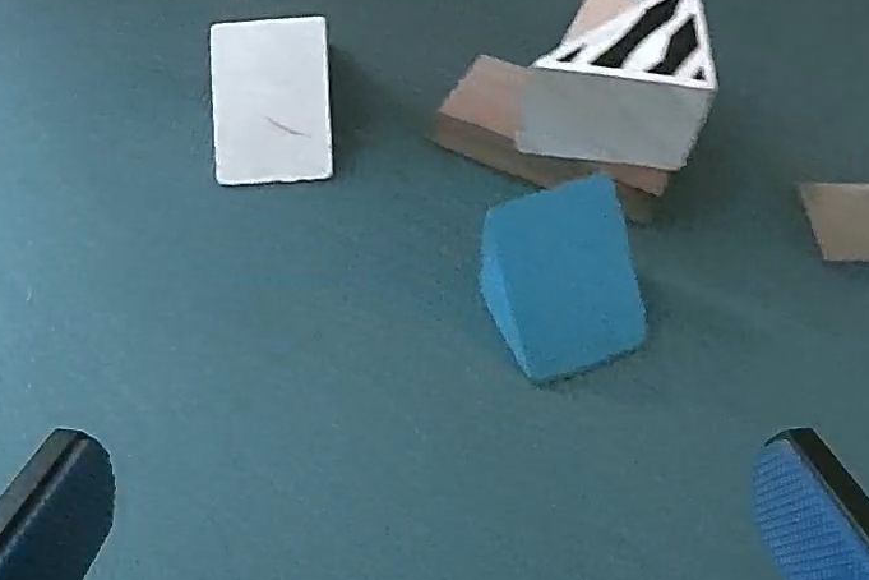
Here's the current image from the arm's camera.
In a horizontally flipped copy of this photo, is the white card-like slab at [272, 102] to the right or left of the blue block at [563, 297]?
right
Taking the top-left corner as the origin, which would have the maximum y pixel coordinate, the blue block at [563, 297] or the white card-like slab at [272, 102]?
the blue block
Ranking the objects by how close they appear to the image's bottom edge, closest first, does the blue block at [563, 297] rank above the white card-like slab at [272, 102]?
yes
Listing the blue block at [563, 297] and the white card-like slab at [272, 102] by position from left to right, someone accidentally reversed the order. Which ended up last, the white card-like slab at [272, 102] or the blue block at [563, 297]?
the white card-like slab
